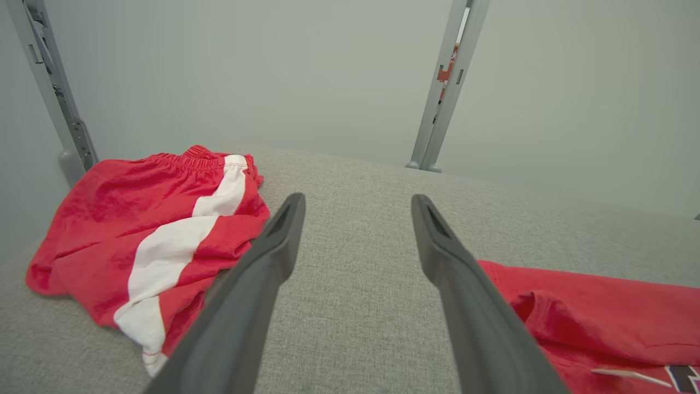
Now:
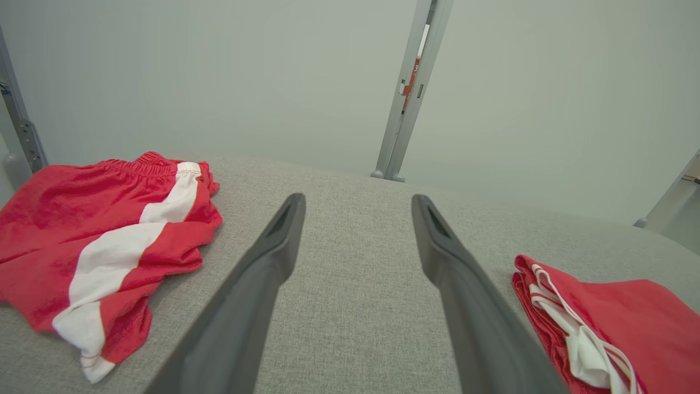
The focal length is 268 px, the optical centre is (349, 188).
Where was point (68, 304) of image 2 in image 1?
[127, 298]
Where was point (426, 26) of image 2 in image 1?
[466, 9]
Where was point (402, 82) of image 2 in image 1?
[441, 67]
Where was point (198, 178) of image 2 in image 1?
[245, 171]
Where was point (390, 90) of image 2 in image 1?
[428, 75]
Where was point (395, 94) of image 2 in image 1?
[432, 80]
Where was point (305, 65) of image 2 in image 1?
[339, 54]
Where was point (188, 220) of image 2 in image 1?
[238, 213]
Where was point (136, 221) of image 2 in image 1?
[190, 214]
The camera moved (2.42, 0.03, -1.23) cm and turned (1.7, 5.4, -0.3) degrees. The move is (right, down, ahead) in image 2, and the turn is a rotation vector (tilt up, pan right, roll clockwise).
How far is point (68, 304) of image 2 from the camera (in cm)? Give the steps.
Same point in image 1: (127, 298)
Lens distortion: too large to triangulate
Depth ~ 17.0 cm
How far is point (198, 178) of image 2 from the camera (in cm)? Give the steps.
Same point in image 1: (245, 171)
Lens distortion: small
With the camera's turn undone = (245, 171) rotated by (-1.7, -5.4, 0.3) degrees = (215, 178)
Parallax in x = 215 - 198 = 17 px
Pixels from centre = 215 - 349 = -134 px
Depth = (focal length * move right - pixels from centre * move ahead) / parallax = (268 * 2.42 - (-134) * (-1.23)) / 17 = (648.56 - 164.82) / 17 = 483.74 / 17 = 28.5 cm
